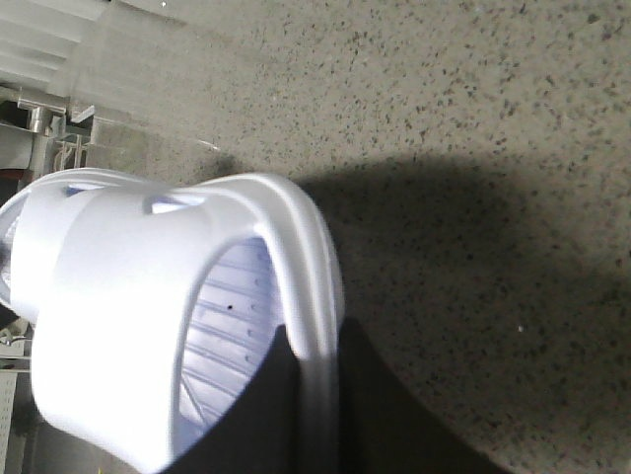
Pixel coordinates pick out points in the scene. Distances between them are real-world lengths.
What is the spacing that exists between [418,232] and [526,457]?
0.089m

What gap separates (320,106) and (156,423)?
0.644 feet

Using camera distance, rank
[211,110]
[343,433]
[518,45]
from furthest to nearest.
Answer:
[211,110], [518,45], [343,433]

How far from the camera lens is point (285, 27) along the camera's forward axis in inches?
12.66

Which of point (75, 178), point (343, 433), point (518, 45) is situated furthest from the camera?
point (75, 178)

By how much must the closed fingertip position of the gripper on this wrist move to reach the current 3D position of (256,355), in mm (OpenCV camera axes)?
(-20, 7, 30)

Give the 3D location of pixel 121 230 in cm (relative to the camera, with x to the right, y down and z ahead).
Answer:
(-6.1, 0.1, 14.9)

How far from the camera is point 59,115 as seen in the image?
3.362 feet

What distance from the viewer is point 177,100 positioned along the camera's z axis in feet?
1.571

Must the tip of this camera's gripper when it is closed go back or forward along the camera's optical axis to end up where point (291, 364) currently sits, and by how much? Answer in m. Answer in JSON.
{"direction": "back", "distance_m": 0.026}

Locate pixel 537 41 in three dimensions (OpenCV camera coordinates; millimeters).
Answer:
(77, -65, 172)

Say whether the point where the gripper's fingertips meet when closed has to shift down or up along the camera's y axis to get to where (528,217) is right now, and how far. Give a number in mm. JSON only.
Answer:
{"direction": "up", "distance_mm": 35}

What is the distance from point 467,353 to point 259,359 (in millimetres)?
78

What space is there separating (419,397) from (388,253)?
0.199 feet

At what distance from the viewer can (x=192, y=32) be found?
0.473m

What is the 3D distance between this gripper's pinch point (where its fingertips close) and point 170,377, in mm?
39

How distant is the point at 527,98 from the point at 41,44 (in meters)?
1.227

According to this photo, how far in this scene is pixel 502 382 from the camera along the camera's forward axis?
0.536ft

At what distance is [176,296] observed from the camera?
0.415 feet

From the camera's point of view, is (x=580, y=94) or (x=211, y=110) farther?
(x=211, y=110)

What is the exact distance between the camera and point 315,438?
0.092 m

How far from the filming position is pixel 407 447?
65 millimetres

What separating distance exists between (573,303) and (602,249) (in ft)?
0.061

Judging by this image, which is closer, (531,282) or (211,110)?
(531,282)

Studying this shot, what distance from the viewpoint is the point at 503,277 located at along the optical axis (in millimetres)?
169

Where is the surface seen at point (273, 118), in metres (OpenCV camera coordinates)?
(-0.030, -0.071, 0.317)
